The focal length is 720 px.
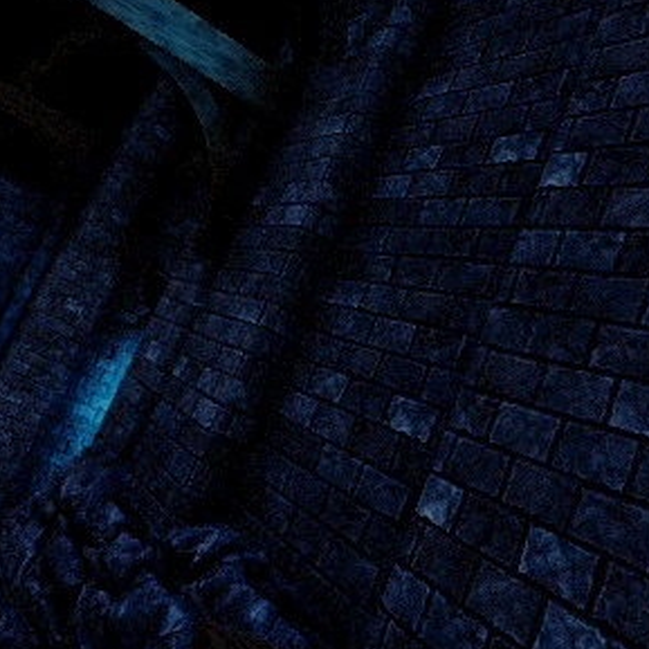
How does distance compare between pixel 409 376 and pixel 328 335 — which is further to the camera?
pixel 328 335

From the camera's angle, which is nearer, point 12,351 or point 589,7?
point 589,7

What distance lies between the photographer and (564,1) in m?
4.16

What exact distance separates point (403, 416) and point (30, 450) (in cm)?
835

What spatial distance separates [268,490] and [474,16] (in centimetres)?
337

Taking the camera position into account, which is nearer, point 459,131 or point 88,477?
point 459,131

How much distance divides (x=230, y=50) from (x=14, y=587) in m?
4.37

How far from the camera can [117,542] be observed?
4800 millimetres

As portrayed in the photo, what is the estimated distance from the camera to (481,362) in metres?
3.20

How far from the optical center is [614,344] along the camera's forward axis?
2.76 m

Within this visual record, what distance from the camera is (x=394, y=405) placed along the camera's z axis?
397cm

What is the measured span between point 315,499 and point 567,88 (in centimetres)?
257

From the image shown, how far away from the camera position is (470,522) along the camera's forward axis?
9.68 ft

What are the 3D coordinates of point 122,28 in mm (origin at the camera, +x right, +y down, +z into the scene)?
(-1583, -2330, 5200)

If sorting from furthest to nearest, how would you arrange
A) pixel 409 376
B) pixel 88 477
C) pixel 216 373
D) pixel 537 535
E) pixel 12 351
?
1. pixel 12 351
2. pixel 88 477
3. pixel 216 373
4. pixel 409 376
5. pixel 537 535

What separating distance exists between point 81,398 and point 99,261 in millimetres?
2131

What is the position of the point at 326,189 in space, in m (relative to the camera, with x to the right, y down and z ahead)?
(0.00, -0.96, 5.01)

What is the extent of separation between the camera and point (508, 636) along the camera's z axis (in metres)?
2.67

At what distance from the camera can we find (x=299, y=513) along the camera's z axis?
166 inches

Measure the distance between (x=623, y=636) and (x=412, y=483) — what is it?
134 centimetres

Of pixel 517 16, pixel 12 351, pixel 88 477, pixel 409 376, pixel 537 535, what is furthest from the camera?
pixel 12 351

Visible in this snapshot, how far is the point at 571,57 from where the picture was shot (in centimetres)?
394

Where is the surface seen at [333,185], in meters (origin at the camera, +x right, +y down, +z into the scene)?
(0.05, -0.99, 5.03)
